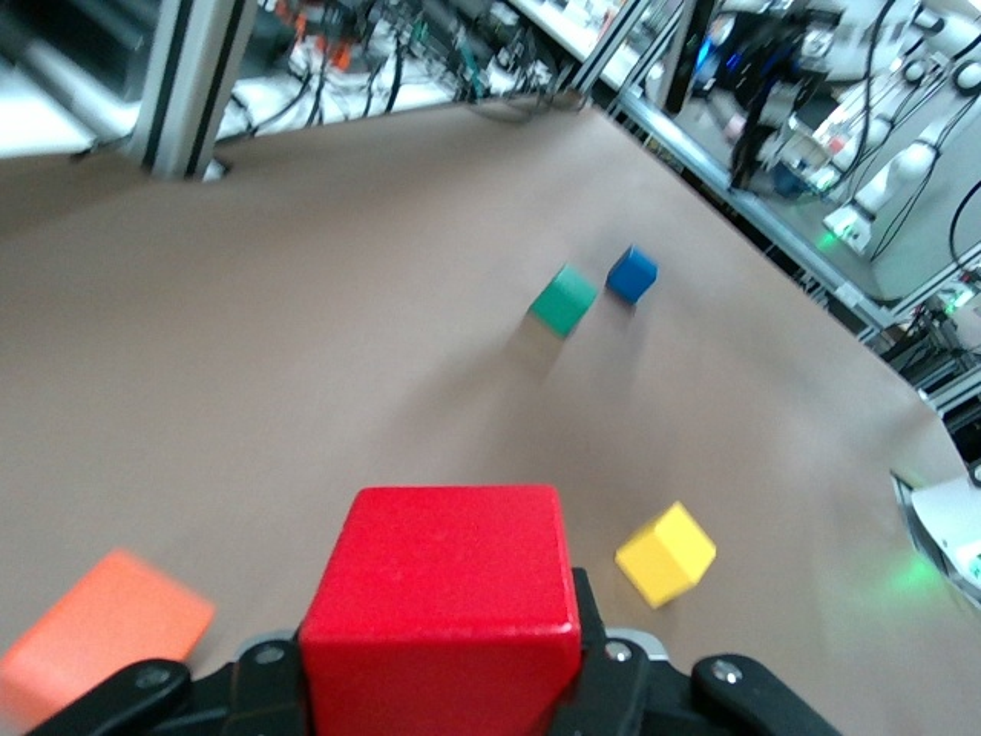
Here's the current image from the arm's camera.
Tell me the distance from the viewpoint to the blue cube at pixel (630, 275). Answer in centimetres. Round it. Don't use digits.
eighty-two centimetres

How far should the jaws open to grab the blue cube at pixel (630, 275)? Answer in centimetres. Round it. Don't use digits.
six centimetres

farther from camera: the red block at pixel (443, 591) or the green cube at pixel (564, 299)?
the green cube

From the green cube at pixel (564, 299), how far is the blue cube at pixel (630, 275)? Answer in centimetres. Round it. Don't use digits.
twenty-one centimetres

